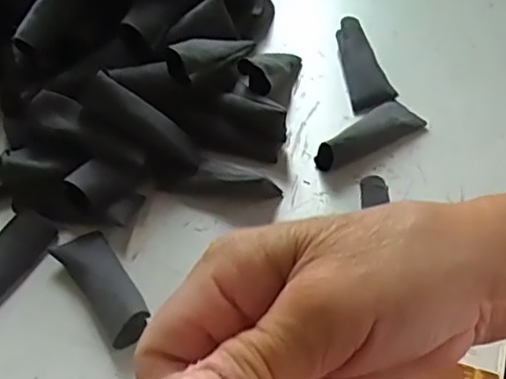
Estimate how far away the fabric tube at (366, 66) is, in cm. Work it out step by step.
Endpoints: (343, 18), (379, 106)
Real size ≈ 9.3 cm
Size in the image = √((379 - 343)² + (106 - 18)²) = 95 px
Focal length ≈ 630 px
Depth = focal length · real size / size in the image = 630 · 9.3 / 95 = 61.7 cm
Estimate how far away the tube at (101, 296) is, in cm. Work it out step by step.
Endpoints: (72, 239), (138, 339)
Real size ≈ 9.0 cm
Size in the image = √((138 - 72)² + (339 - 239)²) = 120 px
Depth = focal length · real size / size in the image = 630 · 9.0 / 120 = 47.2 cm
